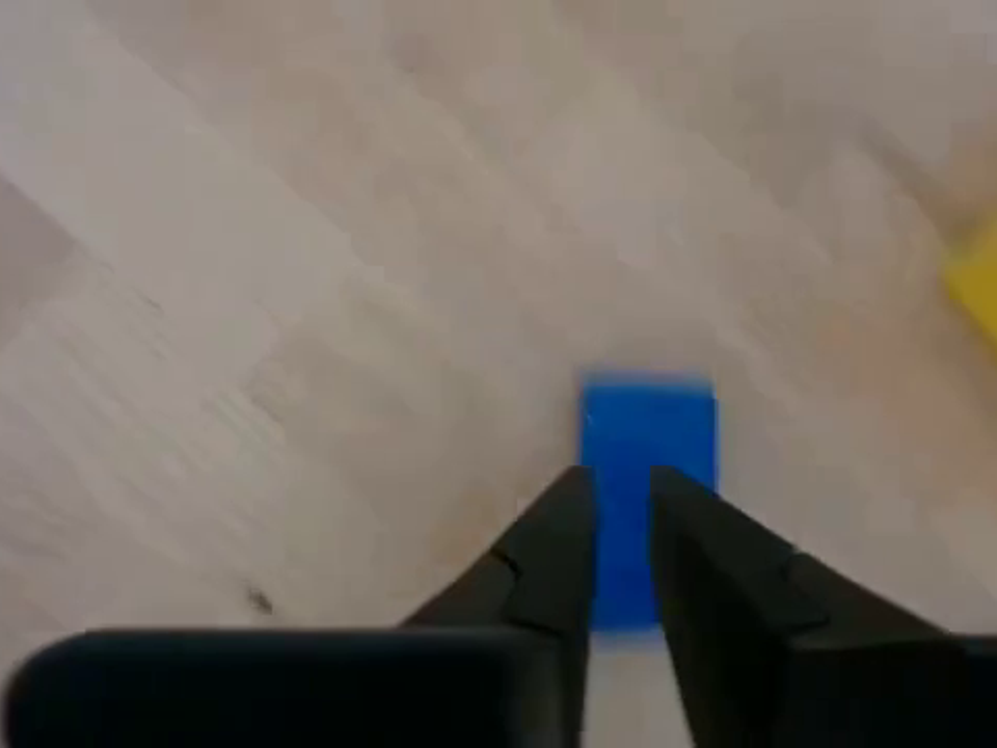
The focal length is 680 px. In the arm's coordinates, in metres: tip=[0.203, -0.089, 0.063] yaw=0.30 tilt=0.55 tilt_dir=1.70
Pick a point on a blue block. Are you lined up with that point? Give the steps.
Blue block: pixel (649, 414)
Going straight down, the gripper lands at: (564, 501)
Error right in the image ≈ 0.019 m
Error up in the image ≈ 0.022 m
Image right, in the arm's axes = (cos(yaw), sin(yaw)) = (cos(0.30), sin(0.30)) = (0.955, 0.296)
Image up, in the arm's axes = (-sin(yaw), cos(yaw)) = (-0.296, 0.955)
Move = error right * image right + error up * image up = 0.019 * (0.955, 0.296) + 0.022 * (-0.296, 0.955) = (0.012, 0.027) m
New position = tip + move = (0.203, -0.089) + (0.012, 0.027) = (0.215, -0.062) m
Distance to move = sqrt(0.012^2 + 0.027^2) = 0.030 m
Lined up (within 0.02 m)? 0.030 >= 0.02, so no
